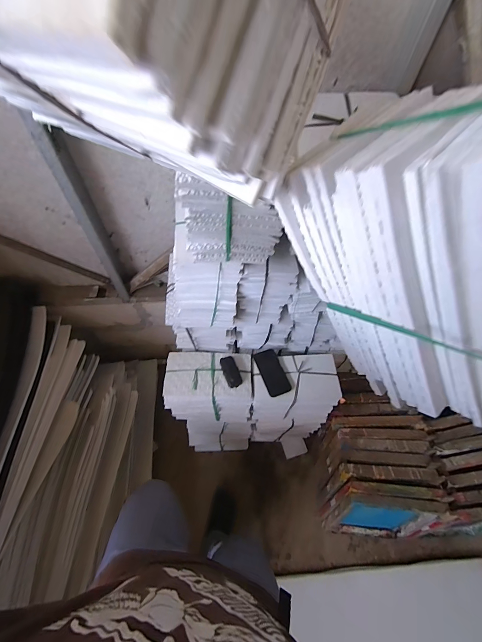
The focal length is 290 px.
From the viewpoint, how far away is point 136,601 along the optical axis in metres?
0.276

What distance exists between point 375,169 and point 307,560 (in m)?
1.547

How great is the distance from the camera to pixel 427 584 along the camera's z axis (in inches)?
42.68

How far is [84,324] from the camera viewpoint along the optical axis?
127.8 cm

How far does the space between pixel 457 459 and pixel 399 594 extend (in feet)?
1.849

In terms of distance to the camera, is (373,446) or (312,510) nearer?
(373,446)

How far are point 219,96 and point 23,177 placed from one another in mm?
896

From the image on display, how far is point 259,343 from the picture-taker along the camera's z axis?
3.304ft

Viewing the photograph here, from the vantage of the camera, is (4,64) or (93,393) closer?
(4,64)

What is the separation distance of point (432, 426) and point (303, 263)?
118.2 cm

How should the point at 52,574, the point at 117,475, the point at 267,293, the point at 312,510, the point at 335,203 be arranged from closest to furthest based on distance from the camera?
the point at 335,203 < the point at 267,293 < the point at 52,574 < the point at 117,475 < the point at 312,510

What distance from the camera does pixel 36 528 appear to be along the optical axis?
37.15 inches

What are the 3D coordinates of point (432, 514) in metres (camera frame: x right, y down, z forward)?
(0.676, 0.686, 1.028)

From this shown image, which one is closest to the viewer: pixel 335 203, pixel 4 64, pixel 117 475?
pixel 4 64

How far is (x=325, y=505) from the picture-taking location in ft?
4.151

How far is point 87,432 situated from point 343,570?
3.942ft

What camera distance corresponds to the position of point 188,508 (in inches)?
53.03

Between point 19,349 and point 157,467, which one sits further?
point 157,467

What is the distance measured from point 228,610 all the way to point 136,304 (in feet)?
3.548

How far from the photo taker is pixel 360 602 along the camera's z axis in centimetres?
115.2

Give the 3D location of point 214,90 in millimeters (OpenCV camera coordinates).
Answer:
(-14, -117, 147)

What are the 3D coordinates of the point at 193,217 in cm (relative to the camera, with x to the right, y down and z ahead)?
(-8.9, -19.2, 53.9)

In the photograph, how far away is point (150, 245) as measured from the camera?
41.16 inches
